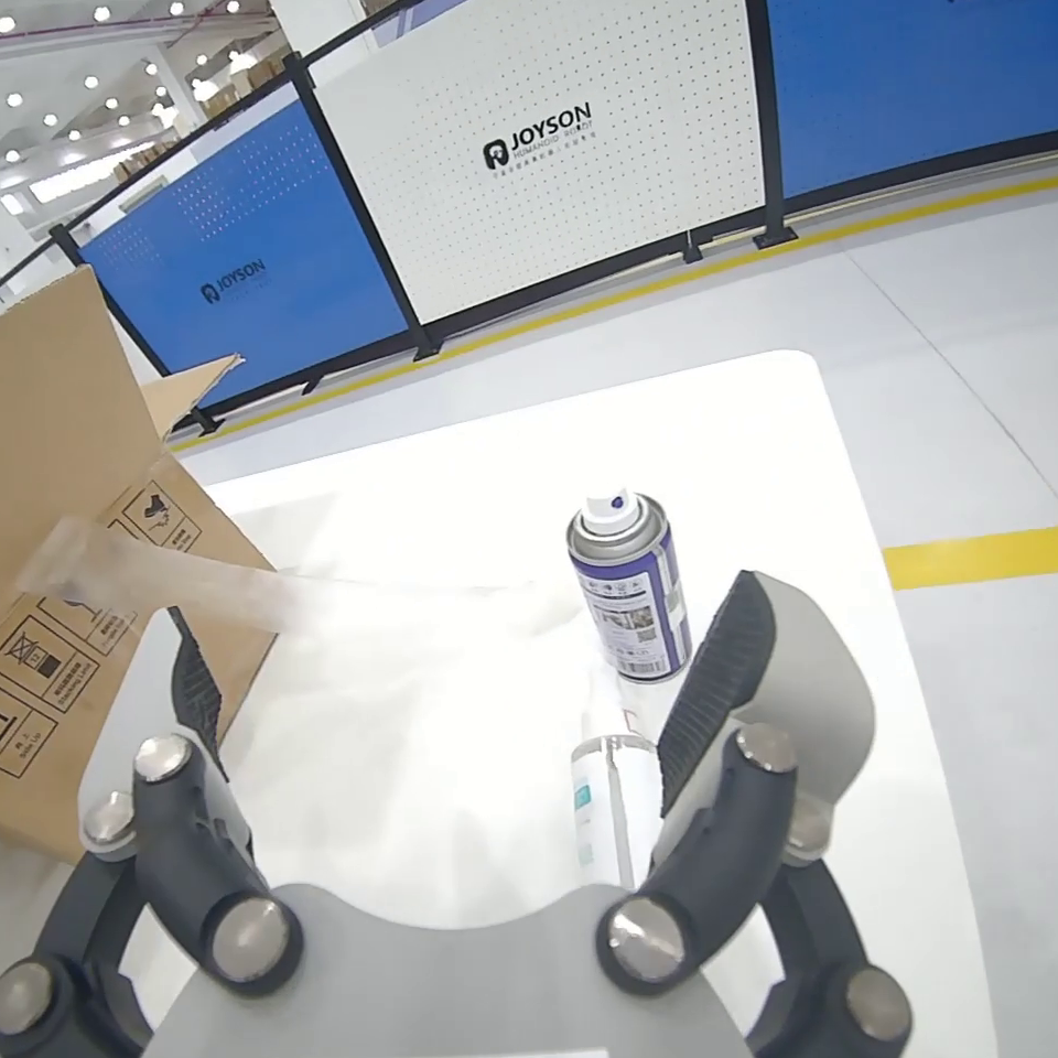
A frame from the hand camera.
1. I'm curious how wide the spray can at (619, 535) is. Measure in centimetres. Format: JSON
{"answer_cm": 4.0}
2. How far away from the viewer does the spray can at (619, 535) sit? Measure in centimetres. Format: JSON
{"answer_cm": 21.3}
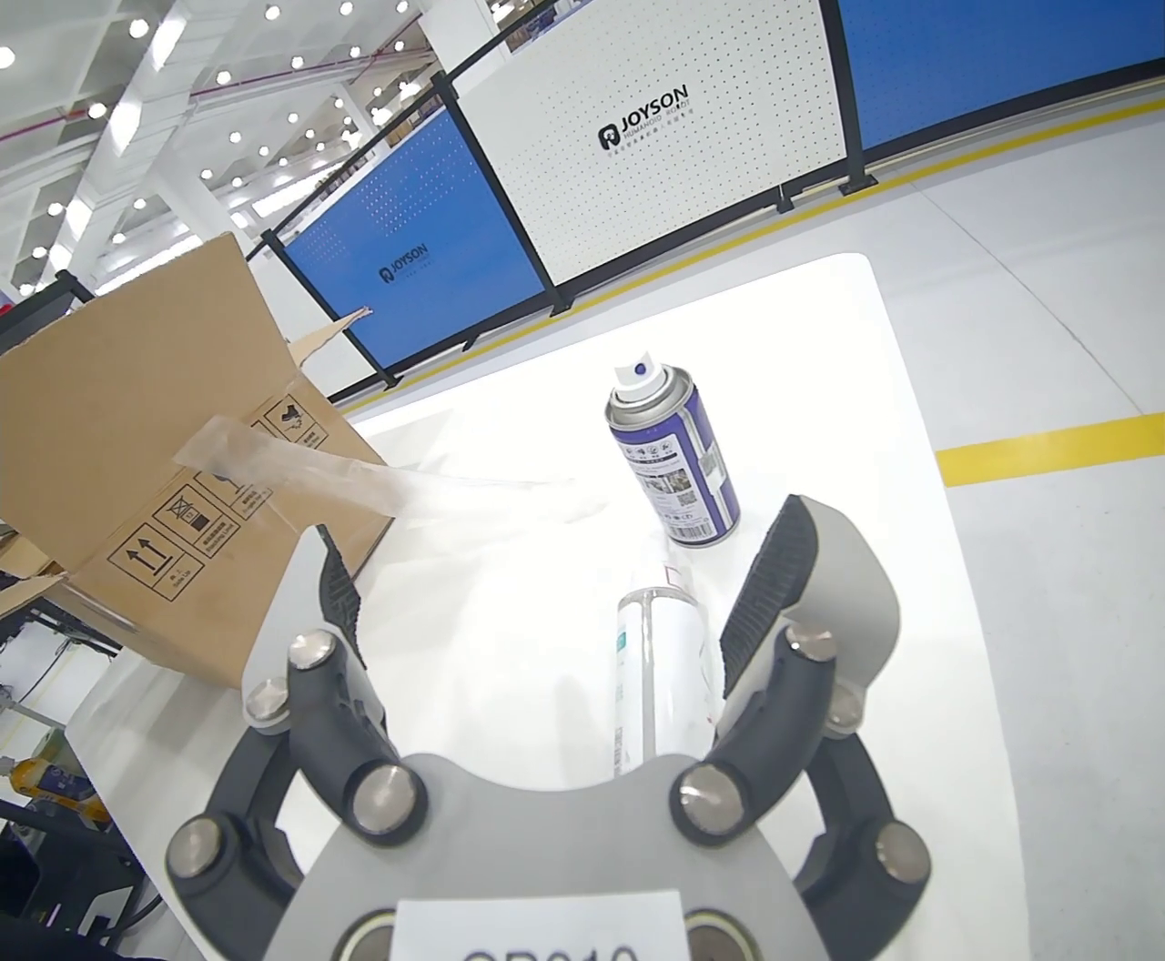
3. How far away from the viewer does the spray can at (657, 419) sit? Measure in centimetres. Format: JSON
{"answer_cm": 18.8}
